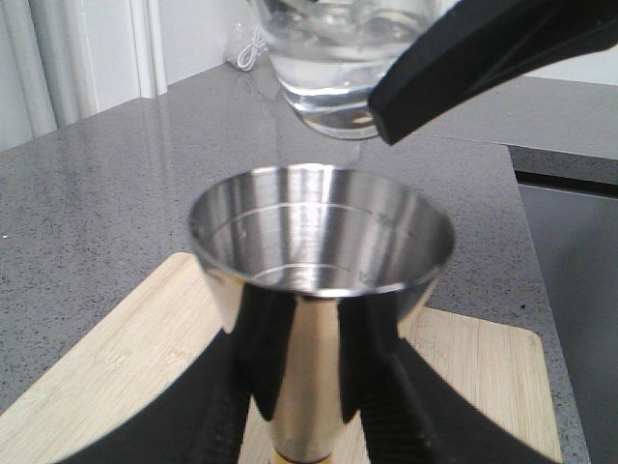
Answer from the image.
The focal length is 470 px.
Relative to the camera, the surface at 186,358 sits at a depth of 11.2 in.
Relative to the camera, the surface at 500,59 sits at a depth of 4.5 in.
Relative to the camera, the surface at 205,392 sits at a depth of 3.1 in.
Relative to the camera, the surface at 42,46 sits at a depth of 25.7 in.
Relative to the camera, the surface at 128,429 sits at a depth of 2.7 in.
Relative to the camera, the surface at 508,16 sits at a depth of 3.8 in.
